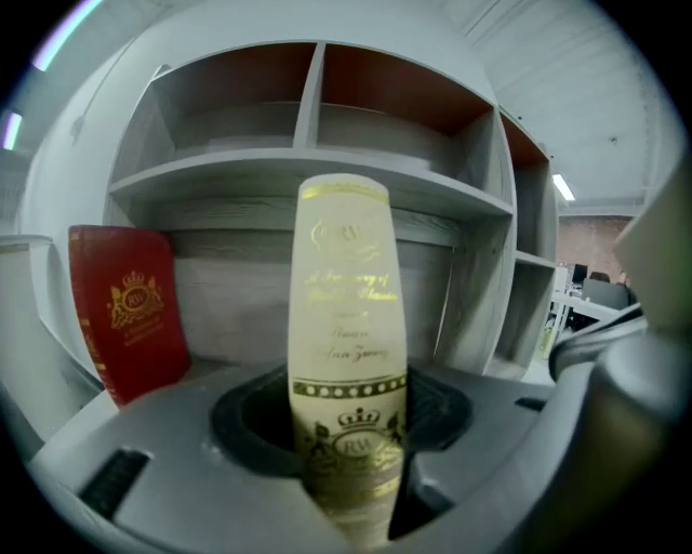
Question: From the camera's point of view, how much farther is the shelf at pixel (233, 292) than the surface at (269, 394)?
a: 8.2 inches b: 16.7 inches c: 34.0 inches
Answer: a: 8.2 inches

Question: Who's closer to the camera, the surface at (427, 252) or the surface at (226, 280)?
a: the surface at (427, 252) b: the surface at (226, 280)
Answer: b: the surface at (226, 280)

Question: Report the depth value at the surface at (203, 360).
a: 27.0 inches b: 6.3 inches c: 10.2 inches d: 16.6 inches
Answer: c: 10.2 inches

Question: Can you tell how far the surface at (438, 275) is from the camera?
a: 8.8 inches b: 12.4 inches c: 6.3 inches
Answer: b: 12.4 inches

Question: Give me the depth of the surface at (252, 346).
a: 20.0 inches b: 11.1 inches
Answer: b: 11.1 inches

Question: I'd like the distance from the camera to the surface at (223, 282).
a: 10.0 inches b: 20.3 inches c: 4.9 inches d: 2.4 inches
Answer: a: 10.0 inches

